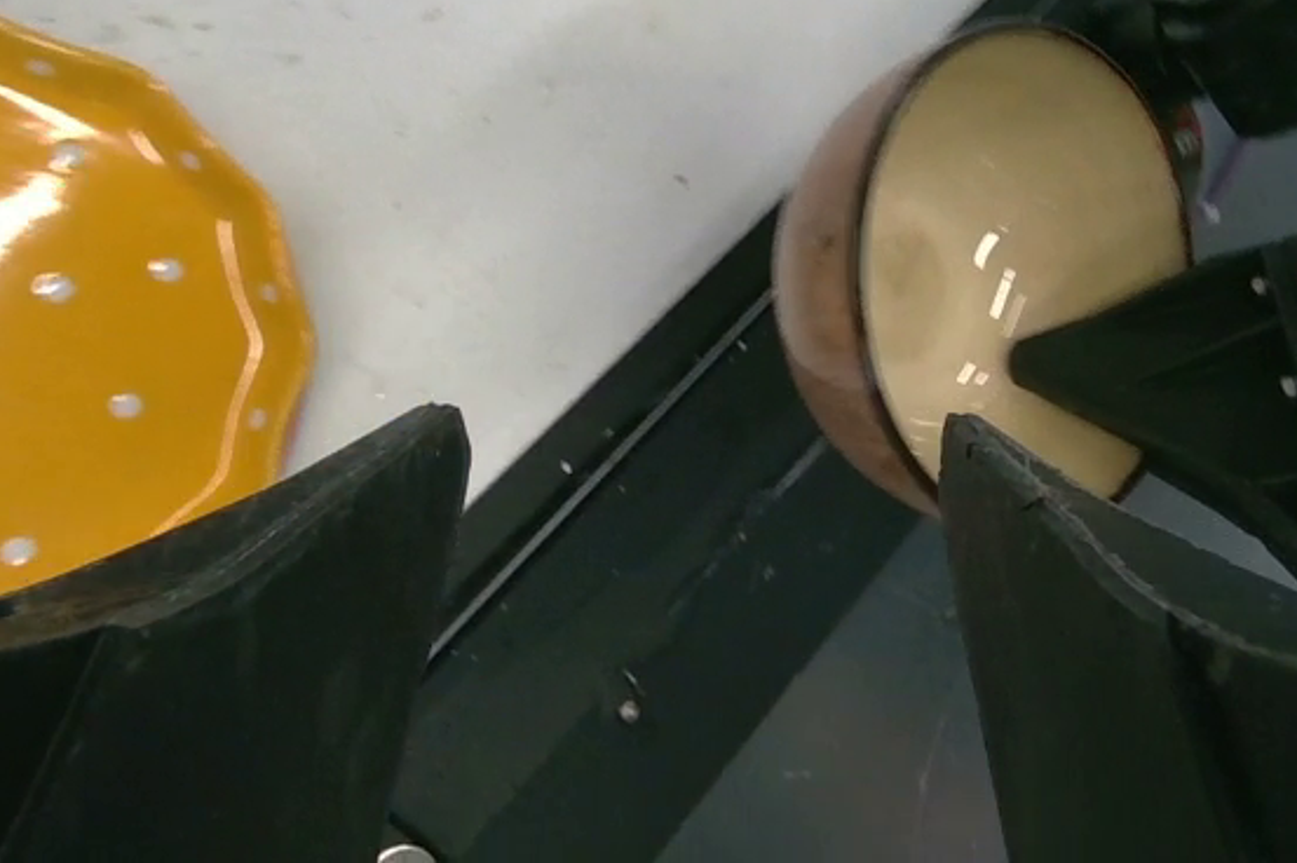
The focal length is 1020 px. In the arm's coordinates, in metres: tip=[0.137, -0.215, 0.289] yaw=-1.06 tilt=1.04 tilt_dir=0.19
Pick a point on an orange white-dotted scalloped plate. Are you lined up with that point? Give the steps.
Orange white-dotted scalloped plate: at (34, 329)
Where the gripper would land, going straight down: (390, 401)
Gap right in the picture ≈ -0.112 m
Gap up in the picture ≈ 0.023 m
Picture right, in the arm's axes = (cos(yaw), sin(yaw)) = (cos(-1.06), sin(-1.06)) = (0.489, -0.872)
Picture up, in the arm's axes = (-sin(yaw), cos(yaw)) = (0.872, 0.489)
Move = gap right × picture right + gap up × picture up = -0.112 × (0.489, -0.872) + 0.023 × (0.872, 0.489) = (-0.035, 0.109) m
Target = tip + move = (0.137, -0.215) + (-0.035, 0.109) = (0.102, -0.106) m
Distance to move = √((-0.035)² + 0.109²) = 0.114 m
Lined up (within 0.02 m)? 0.114 ≥ 0.02, so no
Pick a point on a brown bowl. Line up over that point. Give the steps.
Brown bowl: at (986, 200)
Where the gripper would land, going straight down: (390, 401)
Gap right in the picture ≈ 0.136 m
Gap up in the picture ≈ 0.061 m
Picture right, in the arm's axes = (cos(yaw), sin(yaw)) = (cos(-1.06), sin(-1.06)) = (0.489, -0.872)
Picture up, in the arm's axes = (-sin(yaw), cos(yaw)) = (0.872, 0.489)
Move = gap right × picture right + gap up × picture up = 0.136 × (0.489, -0.872) + 0.061 × (0.872, 0.489) = (0.120, -0.089) m
Target = tip + move = (0.137, -0.215) + (0.120, -0.089) = (0.257, -0.304) m
Distance to move = √(0.120² + (-0.089)²) = 0.149 m
Lined up before the move (within 0.02 m)? 0.149 ≥ 0.02, so no
